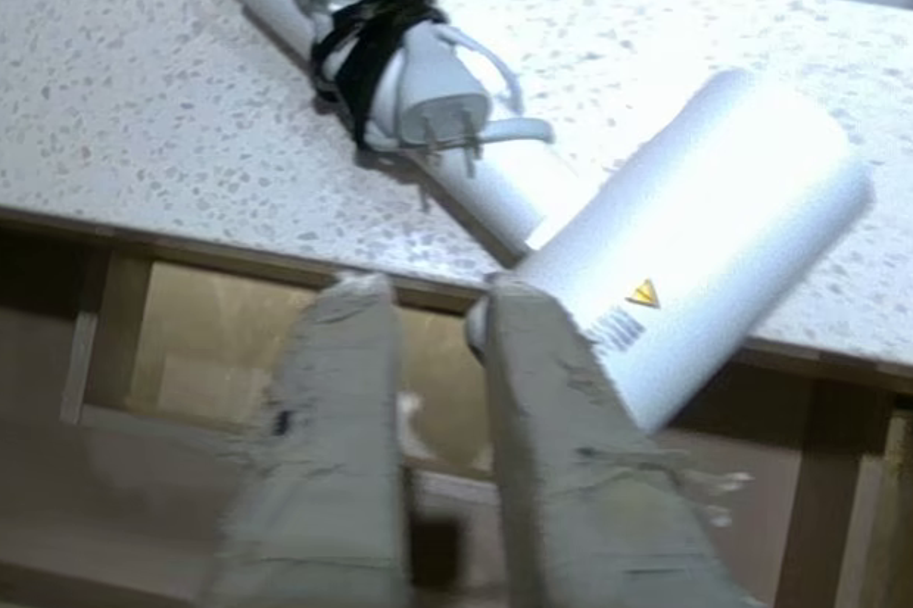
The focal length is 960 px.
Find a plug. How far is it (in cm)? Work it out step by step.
Location: (443, 103)
Opposite edges: (442, 148), (445, 43)
Size in the image = √((445 - 442)² + (148 - 43)²) = 105 px
Real size ≈ 3.8 cm
Distance from the camera = focal length × real size / size in the image = 960 × 3.8 / 105 = 34.7 cm
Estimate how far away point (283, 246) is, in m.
0.361
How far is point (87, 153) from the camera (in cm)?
36.9
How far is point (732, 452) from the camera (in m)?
0.867
